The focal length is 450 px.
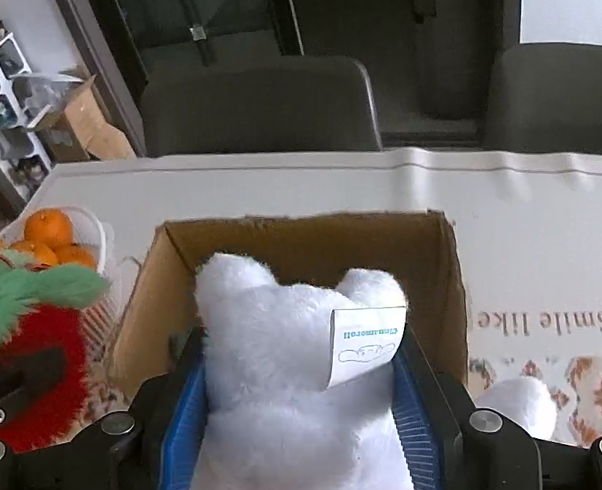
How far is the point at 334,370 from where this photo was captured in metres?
0.10

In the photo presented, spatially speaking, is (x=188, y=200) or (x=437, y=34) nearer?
(x=188, y=200)

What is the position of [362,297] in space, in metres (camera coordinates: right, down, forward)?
(0.015, 0.013, 0.108)

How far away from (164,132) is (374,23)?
7.153 ft

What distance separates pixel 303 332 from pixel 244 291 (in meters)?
0.02

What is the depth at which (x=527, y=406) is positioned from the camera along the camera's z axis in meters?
0.11

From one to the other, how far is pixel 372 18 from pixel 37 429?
279.9cm

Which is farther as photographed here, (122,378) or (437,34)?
(437,34)

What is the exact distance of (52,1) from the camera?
1321mm

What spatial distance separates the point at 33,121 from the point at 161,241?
1.57m

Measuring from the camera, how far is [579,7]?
1017 mm

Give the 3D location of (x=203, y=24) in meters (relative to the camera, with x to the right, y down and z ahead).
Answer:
(-0.356, -0.798, 1.468)

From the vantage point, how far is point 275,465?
97 mm

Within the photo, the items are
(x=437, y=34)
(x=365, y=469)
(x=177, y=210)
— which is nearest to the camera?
(x=365, y=469)

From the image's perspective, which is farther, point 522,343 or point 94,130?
point 94,130

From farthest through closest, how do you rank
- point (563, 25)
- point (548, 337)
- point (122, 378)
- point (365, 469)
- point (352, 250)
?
point (563, 25) → point (548, 337) → point (352, 250) → point (122, 378) → point (365, 469)

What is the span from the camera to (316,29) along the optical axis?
249.1 centimetres

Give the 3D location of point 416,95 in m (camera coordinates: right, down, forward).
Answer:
(0.515, -0.658, 1.864)

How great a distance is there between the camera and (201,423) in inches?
3.84

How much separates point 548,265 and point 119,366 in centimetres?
42.6

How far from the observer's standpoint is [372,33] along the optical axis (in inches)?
91.74

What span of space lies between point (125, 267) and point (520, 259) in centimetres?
48.1

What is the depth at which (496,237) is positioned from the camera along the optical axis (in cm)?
47.5
